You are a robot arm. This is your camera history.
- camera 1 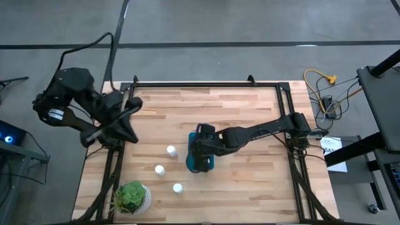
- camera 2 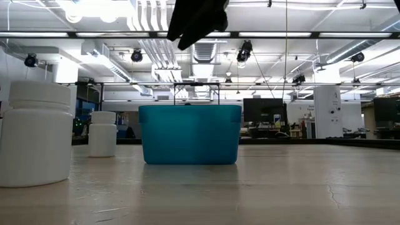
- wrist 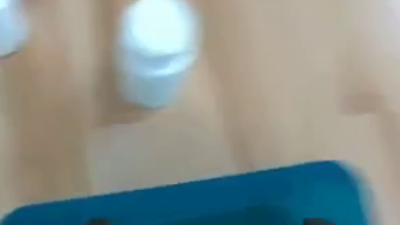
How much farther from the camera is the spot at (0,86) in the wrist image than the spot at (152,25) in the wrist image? 1.7 in more distance.
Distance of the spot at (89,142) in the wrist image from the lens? Depth: 11.3 in.
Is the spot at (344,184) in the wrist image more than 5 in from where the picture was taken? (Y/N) Y
